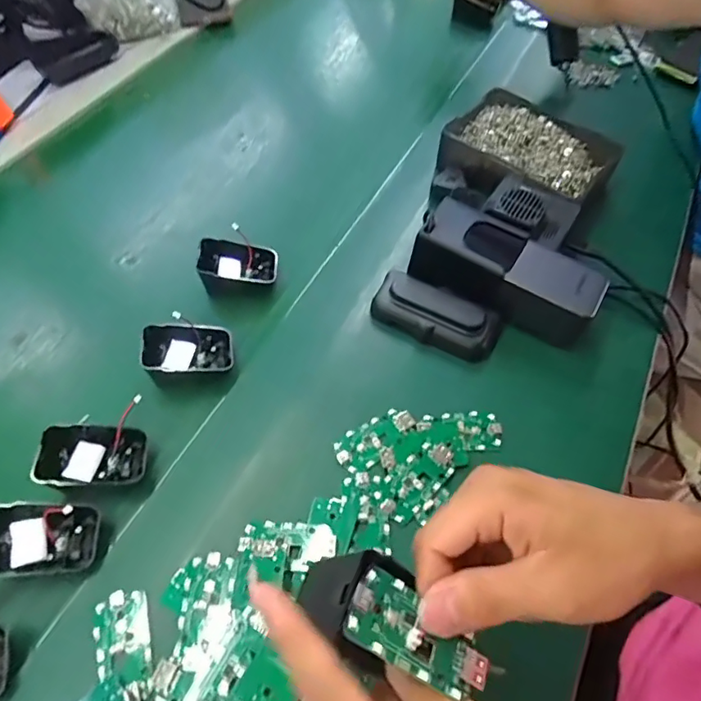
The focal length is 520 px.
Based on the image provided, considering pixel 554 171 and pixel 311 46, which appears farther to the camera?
pixel 311 46

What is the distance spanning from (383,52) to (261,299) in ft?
2.65

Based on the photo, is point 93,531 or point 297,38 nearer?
point 93,531

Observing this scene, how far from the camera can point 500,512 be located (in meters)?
0.23

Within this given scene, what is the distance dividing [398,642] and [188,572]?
0.564ft

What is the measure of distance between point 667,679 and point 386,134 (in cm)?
82.6

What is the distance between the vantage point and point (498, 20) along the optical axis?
0.78m

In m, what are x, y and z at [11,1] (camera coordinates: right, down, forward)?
(-0.488, -0.503, 0.749)

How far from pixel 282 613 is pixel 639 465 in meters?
0.50

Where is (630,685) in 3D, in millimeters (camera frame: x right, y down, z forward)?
(204, 244, 379)

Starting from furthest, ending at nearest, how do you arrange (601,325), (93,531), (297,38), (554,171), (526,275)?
(297,38)
(554,171)
(601,325)
(526,275)
(93,531)

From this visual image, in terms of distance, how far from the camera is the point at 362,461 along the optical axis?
1.258 ft

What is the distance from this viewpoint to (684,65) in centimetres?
67.5

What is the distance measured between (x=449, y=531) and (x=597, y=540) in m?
0.06

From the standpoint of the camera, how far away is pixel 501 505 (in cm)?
22.9

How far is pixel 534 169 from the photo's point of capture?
530 millimetres

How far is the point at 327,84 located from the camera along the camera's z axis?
2.905 feet

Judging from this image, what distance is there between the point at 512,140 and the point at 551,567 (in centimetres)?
47.0

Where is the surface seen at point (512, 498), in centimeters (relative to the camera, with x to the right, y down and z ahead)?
(7.1, 6.5, 23.0)

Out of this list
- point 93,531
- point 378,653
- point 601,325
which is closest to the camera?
point 378,653

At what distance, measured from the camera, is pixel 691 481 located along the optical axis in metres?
0.49

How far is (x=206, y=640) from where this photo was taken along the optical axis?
29.6cm

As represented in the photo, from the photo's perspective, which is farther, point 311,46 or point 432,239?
point 311,46
